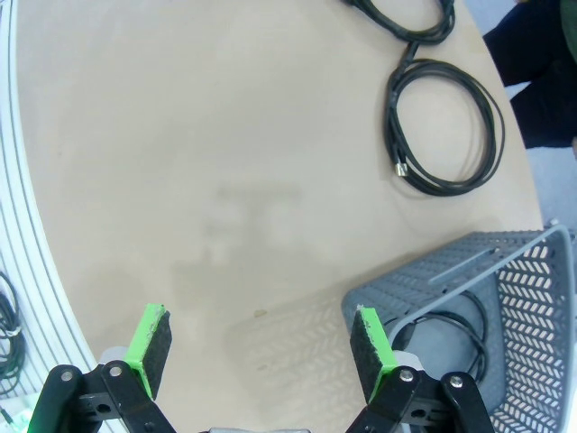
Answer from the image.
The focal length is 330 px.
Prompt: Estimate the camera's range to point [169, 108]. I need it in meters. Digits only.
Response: 0.293

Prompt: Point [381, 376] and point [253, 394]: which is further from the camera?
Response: point [253, 394]

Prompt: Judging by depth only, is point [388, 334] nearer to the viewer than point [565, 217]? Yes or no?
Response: Yes

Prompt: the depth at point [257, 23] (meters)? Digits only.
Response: 0.303

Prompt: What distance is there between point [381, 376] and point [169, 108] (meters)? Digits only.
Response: 0.296

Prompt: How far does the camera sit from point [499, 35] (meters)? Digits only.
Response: 0.589

